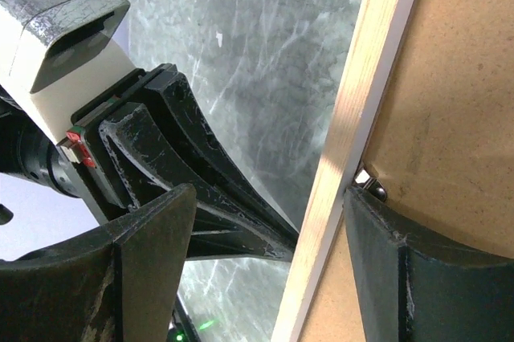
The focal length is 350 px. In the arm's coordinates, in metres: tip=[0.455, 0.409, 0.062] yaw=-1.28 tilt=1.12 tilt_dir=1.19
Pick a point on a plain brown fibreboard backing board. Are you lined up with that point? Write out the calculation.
Plain brown fibreboard backing board: at (491, 156)
Spot straight below the gripper: (314, 180)
Gap right in the picture ≈ 0.070 m
Gap up in the picture ≈ 0.028 m
Picture right, in the arm's axes = (cos(yaw), sin(yaw)) = (cos(-1.28), sin(-1.28)) = (0.287, -0.958)
Picture up, in the arm's axes = (-sin(yaw), cos(yaw)) = (0.958, 0.287)
Move = gap right × picture right + gap up × picture up = 0.070 × (0.287, -0.958) + 0.028 × (0.958, 0.287) = (0.047, -0.059) m
Target = tip + move = (0.455, 0.409) + (0.047, -0.059) = (0.502, 0.350) m
Distance to move = √(0.047² + (-0.059)²) = 0.075 m
Lined up (within 0.02 m)? 0.075 ≥ 0.02, so no
